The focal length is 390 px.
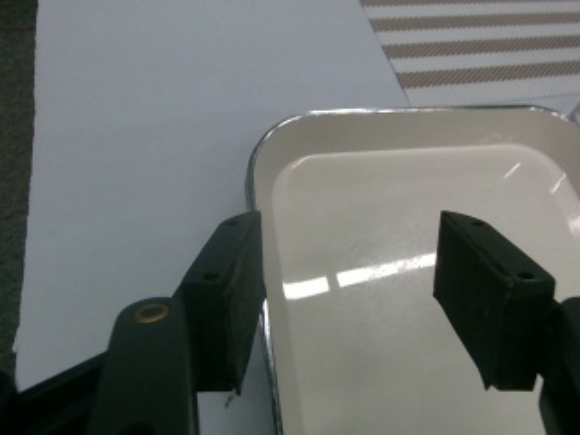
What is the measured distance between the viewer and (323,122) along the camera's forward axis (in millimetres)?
154

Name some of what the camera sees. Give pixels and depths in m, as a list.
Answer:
- tray (473, 182): 0.177 m

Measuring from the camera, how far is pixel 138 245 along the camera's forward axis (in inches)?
6.01

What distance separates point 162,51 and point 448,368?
19.4 centimetres

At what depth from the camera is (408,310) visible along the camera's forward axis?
148 millimetres

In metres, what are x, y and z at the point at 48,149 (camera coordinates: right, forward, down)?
(-0.100, 0.168, -0.028)

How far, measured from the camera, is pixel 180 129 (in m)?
0.179

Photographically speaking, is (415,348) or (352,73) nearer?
(415,348)

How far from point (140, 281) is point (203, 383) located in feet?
0.271

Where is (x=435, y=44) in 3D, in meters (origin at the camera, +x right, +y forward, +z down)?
(0.086, 0.225, -0.102)

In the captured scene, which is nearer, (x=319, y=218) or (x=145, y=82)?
(x=319, y=218)

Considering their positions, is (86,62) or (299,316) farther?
(86,62)

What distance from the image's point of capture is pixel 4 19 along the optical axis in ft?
3.568

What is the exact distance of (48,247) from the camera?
14.9cm

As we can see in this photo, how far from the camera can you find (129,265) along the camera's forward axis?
0.149m

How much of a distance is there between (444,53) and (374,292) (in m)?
0.155

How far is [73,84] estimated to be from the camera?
7.27 inches

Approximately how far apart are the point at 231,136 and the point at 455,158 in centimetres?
10.4
